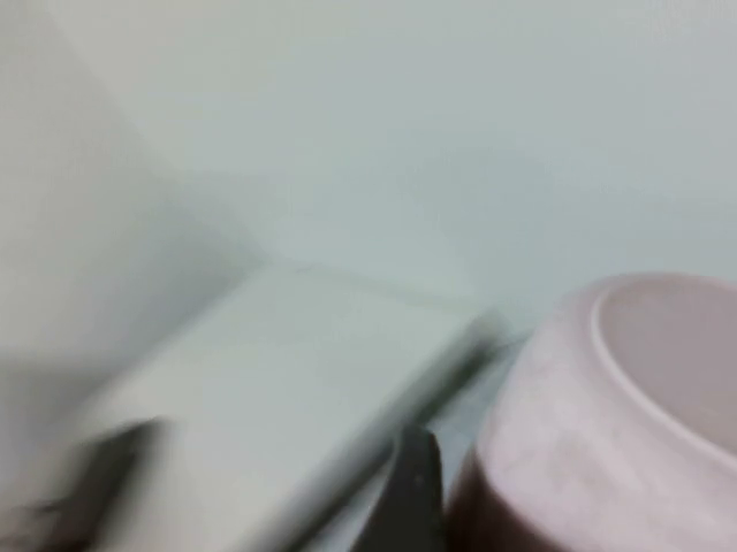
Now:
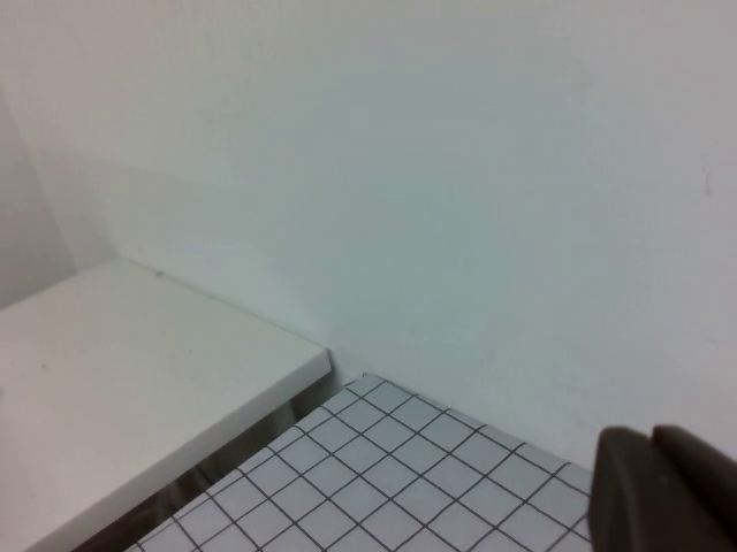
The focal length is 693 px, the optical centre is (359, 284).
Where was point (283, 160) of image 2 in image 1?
[376, 120]
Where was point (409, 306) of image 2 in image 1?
[557, 247]
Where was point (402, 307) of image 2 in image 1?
[549, 250]
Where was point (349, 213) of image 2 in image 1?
[460, 159]
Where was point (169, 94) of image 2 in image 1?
[251, 84]
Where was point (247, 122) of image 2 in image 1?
[328, 90]
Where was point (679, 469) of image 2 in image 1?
on the gripper
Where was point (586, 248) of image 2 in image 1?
out of view
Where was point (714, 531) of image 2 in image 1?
on the gripper
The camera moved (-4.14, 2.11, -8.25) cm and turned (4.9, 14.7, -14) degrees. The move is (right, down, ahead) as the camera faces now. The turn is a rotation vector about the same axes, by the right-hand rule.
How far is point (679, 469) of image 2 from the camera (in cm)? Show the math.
Same point in image 1: it moves with the camera, so can't triangulate
Estimated depth ≈ 9.6 cm
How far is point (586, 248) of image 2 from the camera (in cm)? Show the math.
Same point in image 1: out of view, so can't triangulate
Estimated depth ≈ 51.8 cm
